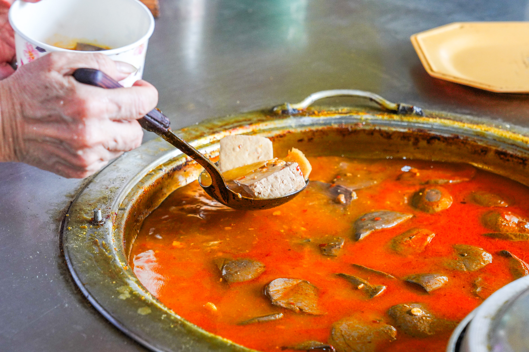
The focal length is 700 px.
between the dark ladle handle near 151,121 and the metal pot handle near 347,93 which is further from camera
Of the dark ladle handle near 151,121 and the metal pot handle near 347,93, the more distant from the viewpoint is the metal pot handle.
Could you estimate how far the white tofu block near 273,180 is from the camera (cm)?
The camera sees the white tofu block near 273,180 at a depth of 53.9 centimetres.
I need the length of the white tofu block near 273,180. Give it in cm.
The actual length of the white tofu block near 273,180 is close to 5.3 centimetres.
